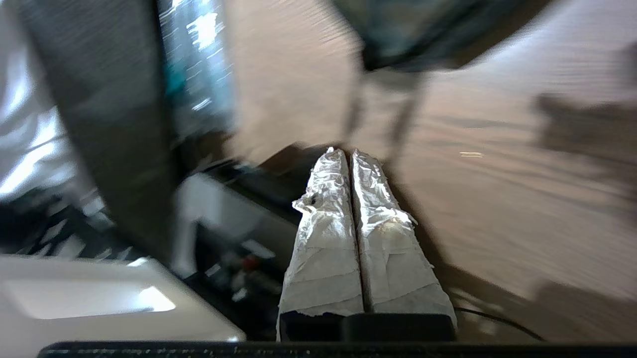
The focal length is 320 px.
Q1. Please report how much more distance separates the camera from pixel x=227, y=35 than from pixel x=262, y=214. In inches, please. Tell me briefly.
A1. Around 10.3 in, I think.

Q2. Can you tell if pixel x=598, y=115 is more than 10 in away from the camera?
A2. Yes

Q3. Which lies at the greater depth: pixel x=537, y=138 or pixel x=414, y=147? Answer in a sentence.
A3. Pixel x=414, y=147 is farther.

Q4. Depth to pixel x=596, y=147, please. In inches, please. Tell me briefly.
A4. About 15.8 in from the camera.

